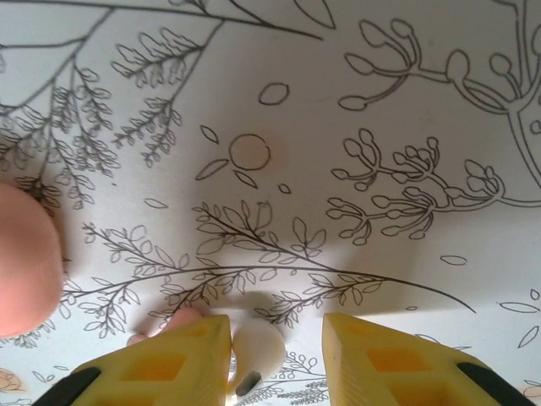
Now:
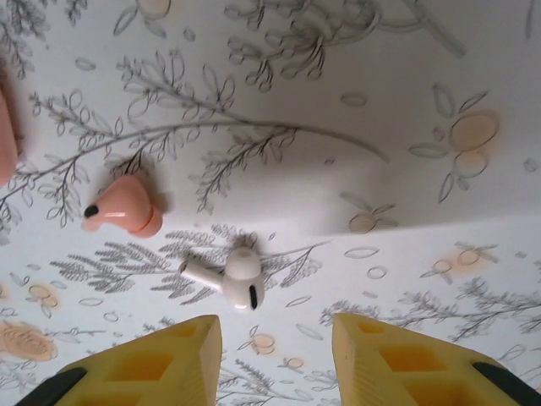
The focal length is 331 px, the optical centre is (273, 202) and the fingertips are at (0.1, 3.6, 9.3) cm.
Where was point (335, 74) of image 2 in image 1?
[440, 237]
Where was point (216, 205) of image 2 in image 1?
[280, 334]
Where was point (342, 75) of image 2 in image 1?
[448, 238]
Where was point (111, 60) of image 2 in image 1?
[187, 202]
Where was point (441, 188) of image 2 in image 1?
[524, 336]
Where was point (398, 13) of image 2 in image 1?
[525, 191]
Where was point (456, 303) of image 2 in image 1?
out of view
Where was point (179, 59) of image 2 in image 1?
[268, 209]
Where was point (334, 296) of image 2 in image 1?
out of view
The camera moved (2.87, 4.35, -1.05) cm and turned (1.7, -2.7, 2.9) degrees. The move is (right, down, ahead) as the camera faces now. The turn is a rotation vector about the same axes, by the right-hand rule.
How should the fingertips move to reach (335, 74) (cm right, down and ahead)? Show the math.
Same point in image 1: (440, 237)
Lens distortion: small
Corrected for the turn = (440, 237) rotated by (-1.7, 2.7, -2.9) degrees = (463, 239)
Shift in y = 239 - 74 = 165 px
Pixels from centre = 239 - 202 = 37 px
Depth = (focal length * move down - pixels from centre * move ahead) / shift = (331 * 4.35 - 37 * (-1.05)) / 165 = (1439.85 - (-38.85)) / 165 = 1478.7 / 165 = 9.0 cm
Right of the camera = (x - centre x) * depth / focal length = (335 - 273) * 9.0 / 331 = 1.7 cm
Down from the camera = (y - centre y) * depth / focal length = (74 - 202) * 9.0 / 331 = -3.5 cm
Offset = (right, down, depth) - fingertips = (1.7, -3.5, 9.0) - (0.1, 3.6, 9.3) = (1.6, -7.1, -0.3) cm
If I closed now, would that point be between the fingertips? no
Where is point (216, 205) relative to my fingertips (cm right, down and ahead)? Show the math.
Same point in image 1: (280, 334)
Lens distortion: small
Corrected for the turn = (280, 334) rotated by (-1.7, 2.7, -2.9) degrees = (303, 345)
Shift in y = 345 - 205 = 140 px
Pixels from centre = 345 - 202 = 143 px
Depth = (focal length * move down - pixels from centre * move ahead) / shift = (331 * 4.35 - 143 * (-1.05)) / 140 = (1439.85 - (-150.15)) / 140 = 1590 / 140 = 11.4 cm
Right of the camera = (x - centre x) * depth / focal length = (216 - 273) * 11.4 / 331 = -2.0 cm
Down from the camera = (y - centre y) * depth / focal length = (205 - 202) * 11.4 / 331 = 0.1 cm
Offset = (right, down, depth) - fingertips = (-2.0, 0.1, 11.4) - (0.1, 3.6, 9.3) = (-2.1, -3.5, 2.1) cm
If I closed now, would that point be between the fingertips? no
